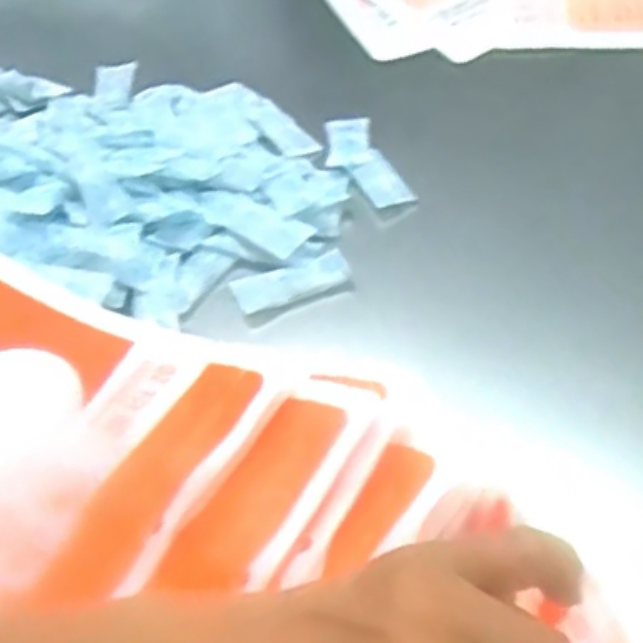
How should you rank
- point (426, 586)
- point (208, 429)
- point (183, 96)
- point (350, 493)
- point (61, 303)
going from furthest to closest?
point (183, 96), point (61, 303), point (208, 429), point (350, 493), point (426, 586)

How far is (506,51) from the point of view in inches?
27.96

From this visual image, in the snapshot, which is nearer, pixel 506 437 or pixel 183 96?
pixel 506 437

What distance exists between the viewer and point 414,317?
0.58 metres

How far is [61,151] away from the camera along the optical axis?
618 millimetres

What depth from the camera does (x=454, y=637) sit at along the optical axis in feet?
0.80

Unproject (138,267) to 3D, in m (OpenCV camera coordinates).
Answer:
(-0.106, -0.032, 0.554)

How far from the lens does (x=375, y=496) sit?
33.4 centimetres

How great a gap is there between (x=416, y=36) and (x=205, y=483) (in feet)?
1.62

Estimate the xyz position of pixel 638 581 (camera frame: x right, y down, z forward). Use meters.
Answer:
(0.213, 0.175, 0.616)

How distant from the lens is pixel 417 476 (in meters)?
0.34

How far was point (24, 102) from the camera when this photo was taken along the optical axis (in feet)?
2.32

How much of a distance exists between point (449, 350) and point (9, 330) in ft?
0.87

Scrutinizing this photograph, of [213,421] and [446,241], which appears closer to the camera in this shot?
[213,421]

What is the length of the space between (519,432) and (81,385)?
0.992 ft

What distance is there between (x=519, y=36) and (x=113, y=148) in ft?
1.06

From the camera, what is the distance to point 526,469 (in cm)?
62.0

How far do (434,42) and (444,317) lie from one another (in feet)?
0.83

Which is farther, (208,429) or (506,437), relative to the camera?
(506,437)

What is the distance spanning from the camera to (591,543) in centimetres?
62.1

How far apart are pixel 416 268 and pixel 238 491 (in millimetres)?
268

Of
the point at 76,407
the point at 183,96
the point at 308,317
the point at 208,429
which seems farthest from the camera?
the point at 183,96

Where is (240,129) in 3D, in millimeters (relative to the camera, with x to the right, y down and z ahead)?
(-55, -132, 651)
